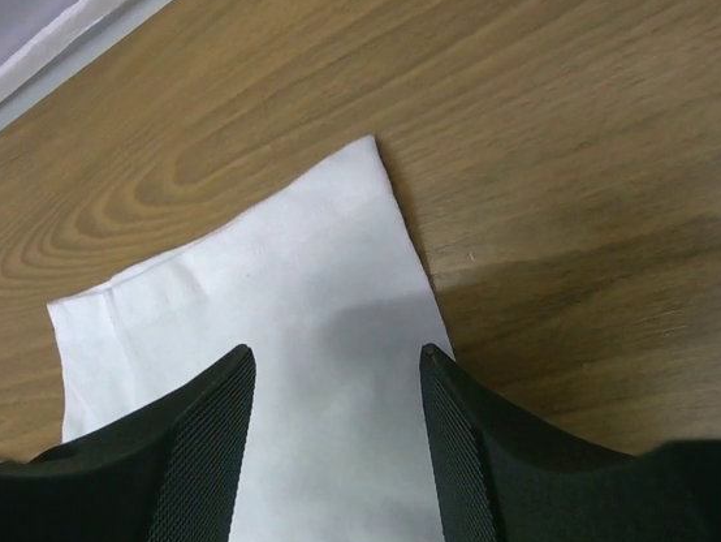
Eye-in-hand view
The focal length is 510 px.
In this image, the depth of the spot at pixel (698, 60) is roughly 11.9 centimetres.
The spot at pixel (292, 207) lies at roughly 17.2 centimetres from the camera.
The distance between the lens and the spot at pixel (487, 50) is 14.0 centimetres.
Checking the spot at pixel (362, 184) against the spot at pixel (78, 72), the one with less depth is the spot at pixel (362, 184).
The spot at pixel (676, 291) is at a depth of 12.4 centimetres.
